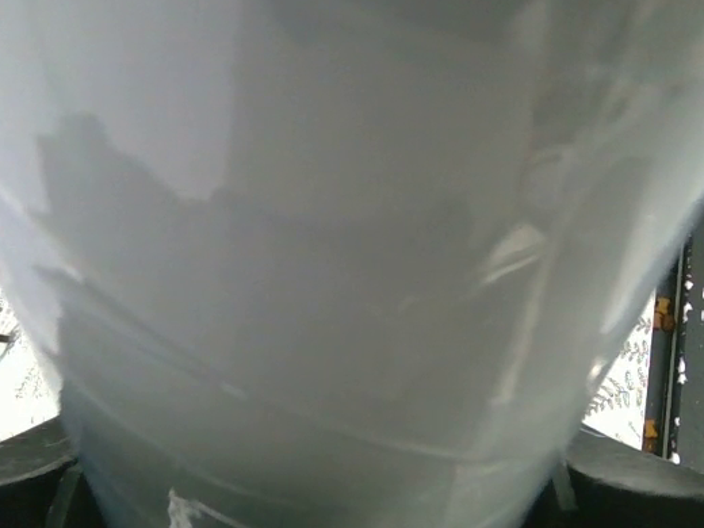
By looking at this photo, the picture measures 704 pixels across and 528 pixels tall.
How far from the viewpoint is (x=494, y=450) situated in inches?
2.94

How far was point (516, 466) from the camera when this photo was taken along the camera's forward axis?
7.8 cm

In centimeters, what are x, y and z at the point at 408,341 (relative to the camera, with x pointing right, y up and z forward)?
(0.6, -0.9, 6.5)

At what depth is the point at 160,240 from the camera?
0.194 ft

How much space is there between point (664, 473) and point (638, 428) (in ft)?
0.869

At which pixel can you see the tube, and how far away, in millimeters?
[324, 225], 58 millimeters

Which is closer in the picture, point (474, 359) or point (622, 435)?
point (474, 359)

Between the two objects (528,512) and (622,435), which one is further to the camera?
(622,435)

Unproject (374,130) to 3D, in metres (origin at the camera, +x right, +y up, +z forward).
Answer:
(0.002, 0.013, 0.057)

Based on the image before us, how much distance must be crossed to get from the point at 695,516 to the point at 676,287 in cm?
32.7

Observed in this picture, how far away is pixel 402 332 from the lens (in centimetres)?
6.4

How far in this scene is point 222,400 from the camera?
0.067 meters

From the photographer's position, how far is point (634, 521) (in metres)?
0.060

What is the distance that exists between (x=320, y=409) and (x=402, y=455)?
0.013m

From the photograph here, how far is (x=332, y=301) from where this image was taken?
0.062 metres

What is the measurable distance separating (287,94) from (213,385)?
3.3 cm

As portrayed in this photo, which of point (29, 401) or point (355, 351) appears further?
point (29, 401)

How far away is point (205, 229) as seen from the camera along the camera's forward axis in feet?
0.191
